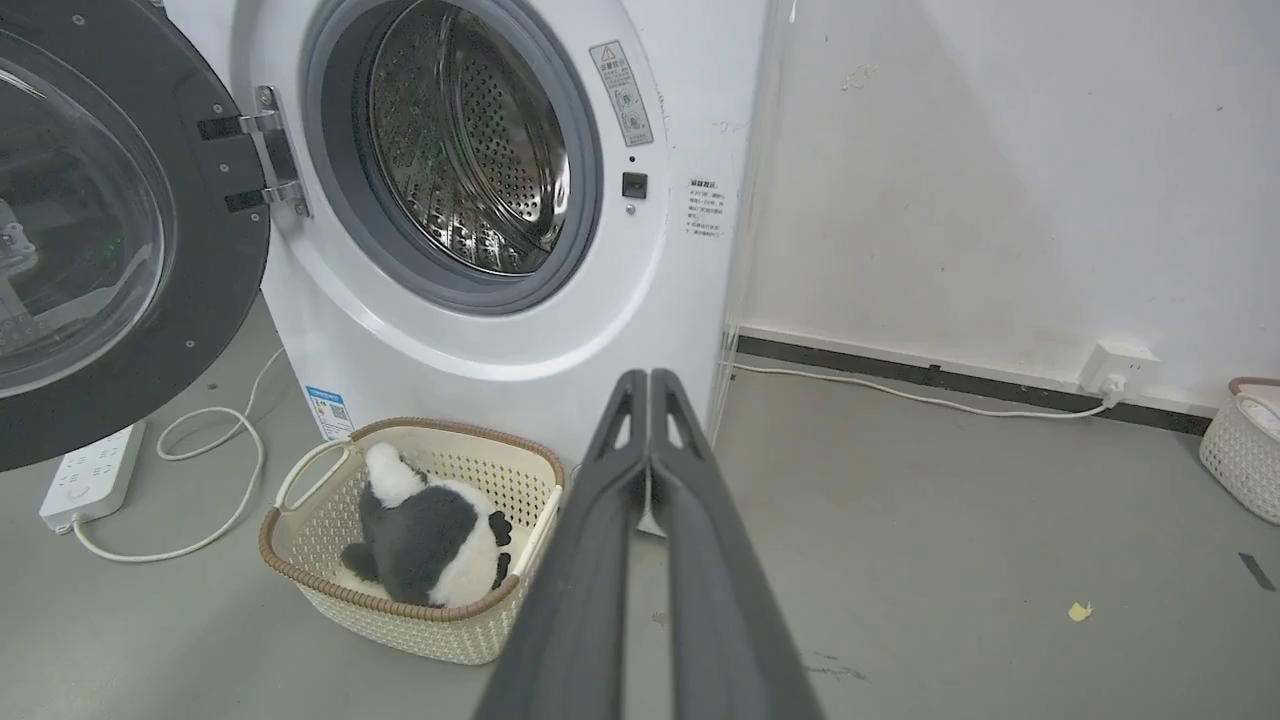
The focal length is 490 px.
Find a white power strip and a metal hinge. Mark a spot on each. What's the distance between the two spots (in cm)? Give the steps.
White power strip: pixel (91, 478), depth ≈ 70.7 cm
Metal hinge: pixel (264, 123), depth ≈ 50.6 cm
Gap across the image ≈ 62.0 cm
Depth gap = 70.7 - 50.6 = 20.1 cm
Straight-line distance = √(gap across the image² + depth gap²) = √(62.0² + 20.1²) = 65.2 cm
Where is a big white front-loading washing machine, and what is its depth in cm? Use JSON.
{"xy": [482, 156], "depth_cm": 70.0}
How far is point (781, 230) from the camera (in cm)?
92.2
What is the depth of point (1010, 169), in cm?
76.8
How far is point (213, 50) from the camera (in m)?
0.475
